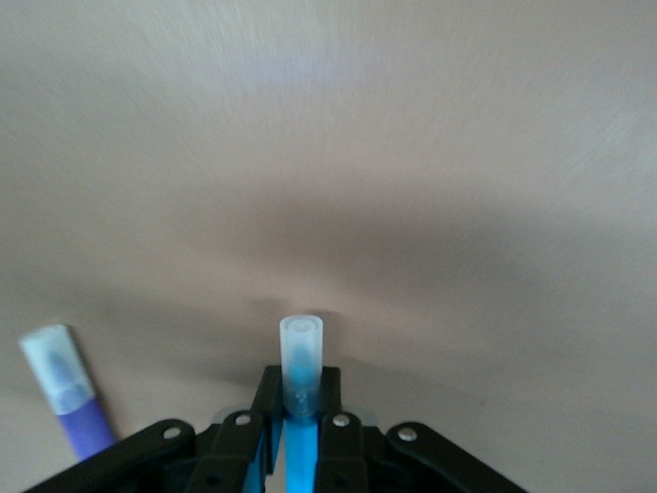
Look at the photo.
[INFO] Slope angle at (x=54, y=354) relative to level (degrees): 39°
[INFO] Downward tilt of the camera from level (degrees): 74°
